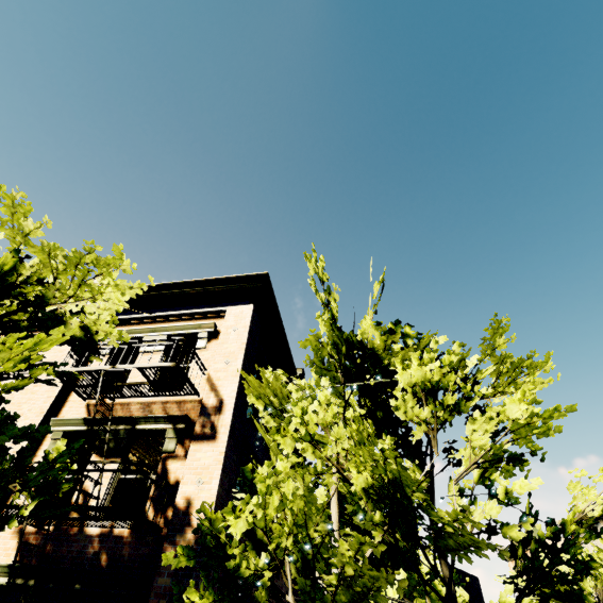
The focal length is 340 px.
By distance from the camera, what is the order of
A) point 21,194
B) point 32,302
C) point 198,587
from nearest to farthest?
point 21,194 < point 32,302 < point 198,587

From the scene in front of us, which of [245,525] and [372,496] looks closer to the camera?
[245,525]

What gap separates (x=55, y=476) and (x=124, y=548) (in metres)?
3.40

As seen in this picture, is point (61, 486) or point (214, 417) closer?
point (61, 486)

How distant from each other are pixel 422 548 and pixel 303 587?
6.10 feet

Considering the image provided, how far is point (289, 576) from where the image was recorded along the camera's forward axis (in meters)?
4.15

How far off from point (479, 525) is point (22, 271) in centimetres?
693

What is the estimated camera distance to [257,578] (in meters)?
4.05

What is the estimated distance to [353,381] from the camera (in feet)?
20.2

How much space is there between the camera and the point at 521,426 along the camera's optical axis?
4.10 meters

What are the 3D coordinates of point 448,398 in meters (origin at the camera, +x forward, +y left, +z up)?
(5.09, -2.16, -1.45)

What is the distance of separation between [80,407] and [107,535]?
3621 mm

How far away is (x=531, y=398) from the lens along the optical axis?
399 centimetres

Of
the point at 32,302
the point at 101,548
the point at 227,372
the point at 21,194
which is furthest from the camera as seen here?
the point at 227,372

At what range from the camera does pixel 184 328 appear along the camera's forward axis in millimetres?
10137

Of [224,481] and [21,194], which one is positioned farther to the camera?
[224,481]

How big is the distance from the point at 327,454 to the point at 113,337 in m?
3.92

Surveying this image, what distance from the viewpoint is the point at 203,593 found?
364cm

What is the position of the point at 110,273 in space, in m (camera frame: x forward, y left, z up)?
(5.16, 2.97, 0.41)

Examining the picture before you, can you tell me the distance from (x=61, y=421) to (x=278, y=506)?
23.2 feet

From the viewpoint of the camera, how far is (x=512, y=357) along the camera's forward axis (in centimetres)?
622

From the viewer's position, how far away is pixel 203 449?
7.20m

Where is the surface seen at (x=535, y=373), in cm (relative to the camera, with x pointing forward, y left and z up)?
(650, -435, -138)
